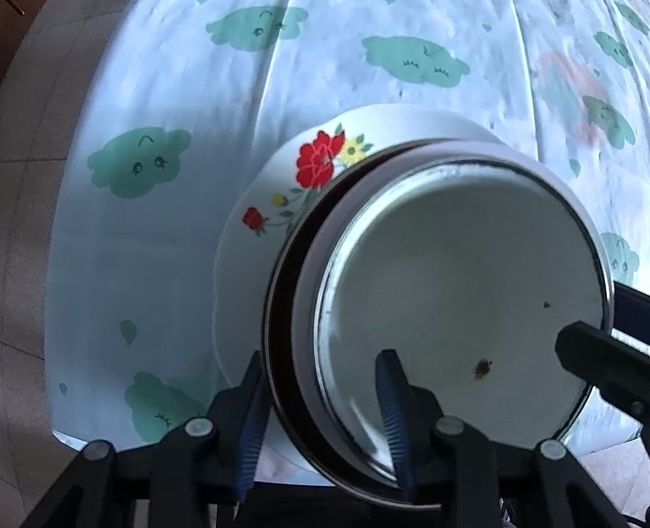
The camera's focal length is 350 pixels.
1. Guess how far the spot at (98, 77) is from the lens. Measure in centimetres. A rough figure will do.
18 cm
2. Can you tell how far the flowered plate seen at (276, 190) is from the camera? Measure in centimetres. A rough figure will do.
14 cm
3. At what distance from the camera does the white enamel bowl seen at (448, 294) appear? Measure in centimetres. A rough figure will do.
14 cm
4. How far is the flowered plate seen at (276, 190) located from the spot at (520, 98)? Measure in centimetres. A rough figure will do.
19 cm
